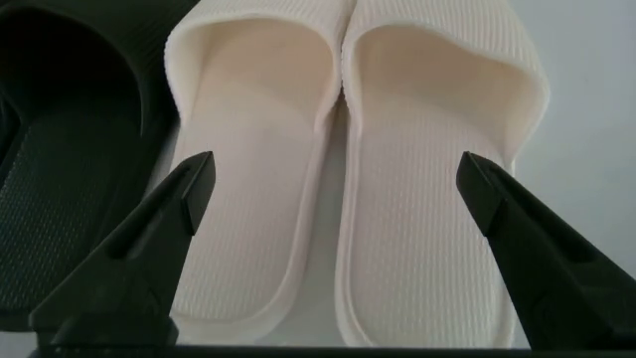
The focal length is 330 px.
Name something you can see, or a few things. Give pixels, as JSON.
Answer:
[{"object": "black slippers", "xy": [60, 189]}]

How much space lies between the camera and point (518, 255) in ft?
0.286
